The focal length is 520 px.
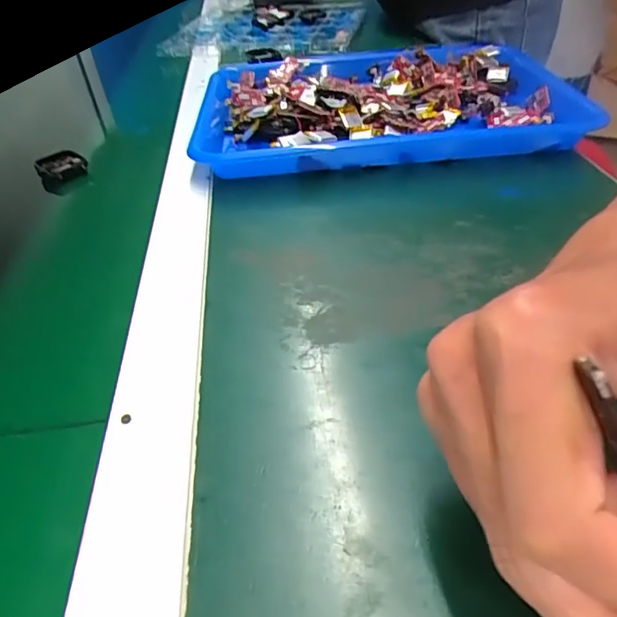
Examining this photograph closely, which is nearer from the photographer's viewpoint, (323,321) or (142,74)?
(323,321)

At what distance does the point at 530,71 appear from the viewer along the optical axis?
51.6 cm

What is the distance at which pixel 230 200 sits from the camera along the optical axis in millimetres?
407

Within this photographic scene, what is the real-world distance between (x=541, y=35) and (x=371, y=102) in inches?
14.68

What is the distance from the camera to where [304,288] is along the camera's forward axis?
308 millimetres

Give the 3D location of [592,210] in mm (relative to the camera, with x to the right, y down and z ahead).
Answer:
(193, -67, 354)

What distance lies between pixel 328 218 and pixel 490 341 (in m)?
0.25

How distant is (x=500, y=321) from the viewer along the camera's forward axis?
12.9 cm

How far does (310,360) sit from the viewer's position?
26.3 centimetres

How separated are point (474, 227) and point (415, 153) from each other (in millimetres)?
97

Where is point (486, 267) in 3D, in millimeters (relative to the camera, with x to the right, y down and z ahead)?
(106, -24, 310)

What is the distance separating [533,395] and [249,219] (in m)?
0.29

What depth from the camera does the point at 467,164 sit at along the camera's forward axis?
420 millimetres

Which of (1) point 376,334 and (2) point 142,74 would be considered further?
(2) point 142,74

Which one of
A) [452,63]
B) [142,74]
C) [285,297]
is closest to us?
[285,297]

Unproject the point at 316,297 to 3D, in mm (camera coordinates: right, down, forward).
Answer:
(5, -7, 301)

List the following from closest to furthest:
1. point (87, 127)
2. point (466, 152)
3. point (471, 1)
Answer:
point (466, 152), point (471, 1), point (87, 127)

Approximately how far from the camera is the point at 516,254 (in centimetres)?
31.9

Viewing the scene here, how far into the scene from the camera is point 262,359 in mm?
266

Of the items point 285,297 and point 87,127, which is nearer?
point 285,297

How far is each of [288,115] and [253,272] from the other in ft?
0.65

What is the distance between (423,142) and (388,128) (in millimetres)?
72

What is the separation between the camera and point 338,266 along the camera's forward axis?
320mm
